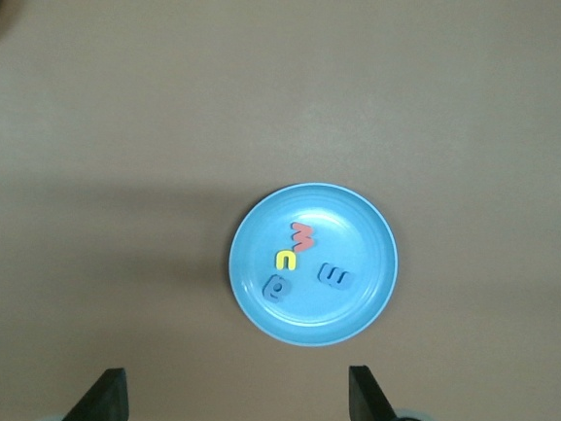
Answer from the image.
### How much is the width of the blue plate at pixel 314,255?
approx. 19.6 cm

